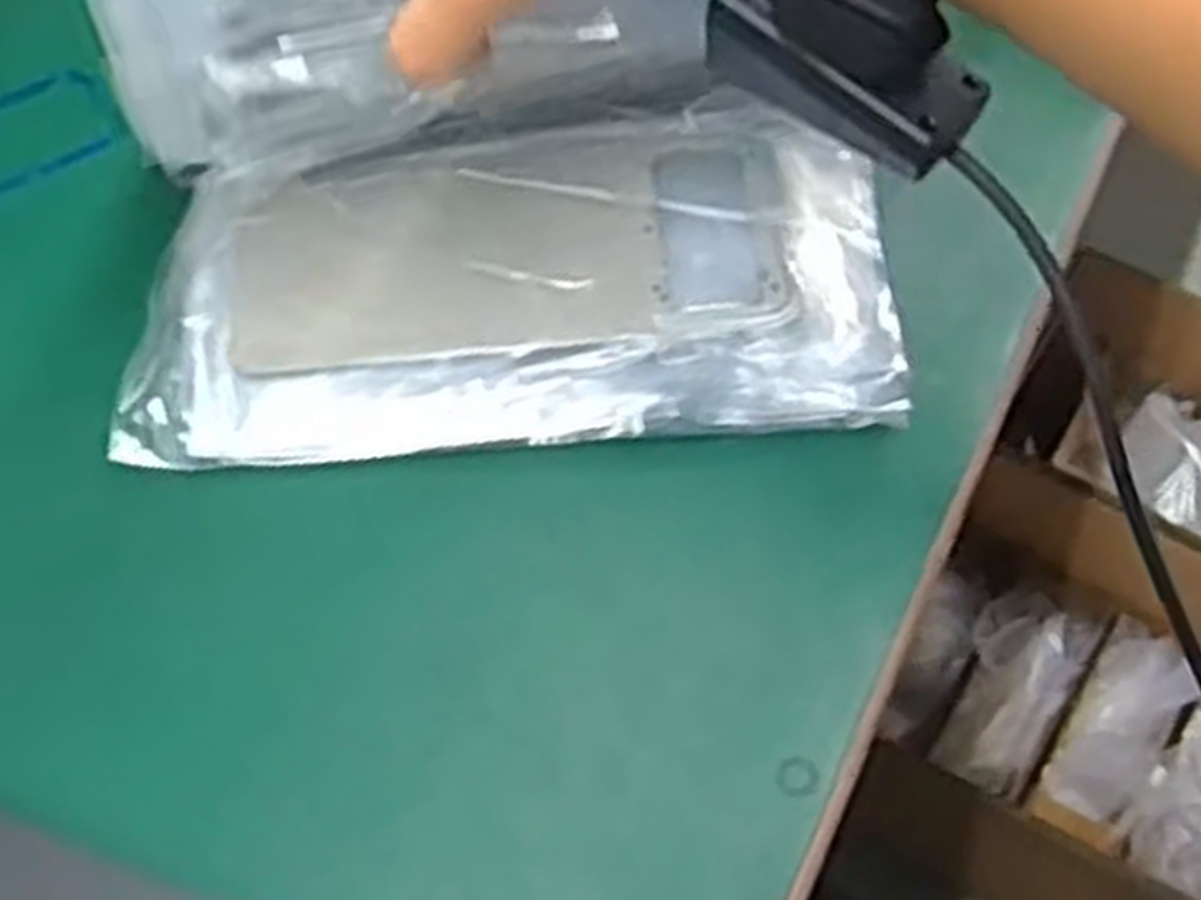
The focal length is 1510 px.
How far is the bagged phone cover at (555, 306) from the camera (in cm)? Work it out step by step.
Opposite edges: (123, 373), (899, 316)
Physical span ≈ 22.1 cm
Span in pixels = sqrt((899 - 123)^2 + (373 - 316)^2) = 778 px
Depth = focal length * physical span / span in pixels = 1510 * 22.1 / 778 = 42.9 cm
